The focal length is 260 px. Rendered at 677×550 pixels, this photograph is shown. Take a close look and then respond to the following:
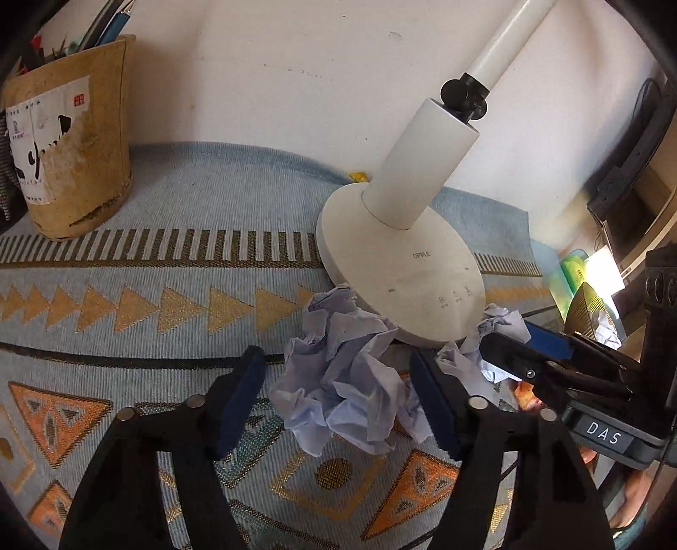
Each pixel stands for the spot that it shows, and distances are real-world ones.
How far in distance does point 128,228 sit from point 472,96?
9.47 inches

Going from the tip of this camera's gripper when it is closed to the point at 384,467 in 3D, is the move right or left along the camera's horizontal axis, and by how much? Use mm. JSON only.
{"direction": "right", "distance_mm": 26}

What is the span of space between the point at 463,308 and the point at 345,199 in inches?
4.91

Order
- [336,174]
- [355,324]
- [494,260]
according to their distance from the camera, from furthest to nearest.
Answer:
1. [494,260]
2. [336,174]
3. [355,324]

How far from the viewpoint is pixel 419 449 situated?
0.123 metres

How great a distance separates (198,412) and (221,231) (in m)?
0.121

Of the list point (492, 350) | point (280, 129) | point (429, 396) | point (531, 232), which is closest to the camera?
point (429, 396)

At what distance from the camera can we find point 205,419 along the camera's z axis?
0.215ft

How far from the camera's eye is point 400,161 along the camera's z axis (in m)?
0.166

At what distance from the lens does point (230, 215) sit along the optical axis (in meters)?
0.167

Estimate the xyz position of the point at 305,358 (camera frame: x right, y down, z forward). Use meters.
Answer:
(-0.012, 0.031, 0.102)

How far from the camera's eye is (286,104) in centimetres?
17.0

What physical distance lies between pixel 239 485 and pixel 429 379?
9.5cm

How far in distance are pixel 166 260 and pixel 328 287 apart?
10.3 cm

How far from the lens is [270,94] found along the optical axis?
159 millimetres

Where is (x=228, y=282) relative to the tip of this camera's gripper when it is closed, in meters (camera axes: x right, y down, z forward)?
(-0.061, -0.035, 0.010)

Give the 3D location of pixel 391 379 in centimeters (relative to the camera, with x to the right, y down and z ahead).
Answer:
(2.1, 3.7, 9.3)

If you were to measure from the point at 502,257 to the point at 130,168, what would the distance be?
1.391 ft

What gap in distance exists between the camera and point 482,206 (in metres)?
0.314

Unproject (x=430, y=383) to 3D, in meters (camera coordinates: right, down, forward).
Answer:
(0.036, 0.038, 0.089)

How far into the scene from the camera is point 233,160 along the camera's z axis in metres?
0.191

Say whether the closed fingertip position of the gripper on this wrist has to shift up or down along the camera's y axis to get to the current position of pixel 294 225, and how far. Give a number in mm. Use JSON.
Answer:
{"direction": "up", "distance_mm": 76}

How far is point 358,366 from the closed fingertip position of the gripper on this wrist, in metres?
0.035

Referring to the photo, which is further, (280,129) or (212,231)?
(280,129)

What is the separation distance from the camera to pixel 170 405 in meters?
0.093

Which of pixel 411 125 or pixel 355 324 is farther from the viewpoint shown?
pixel 411 125
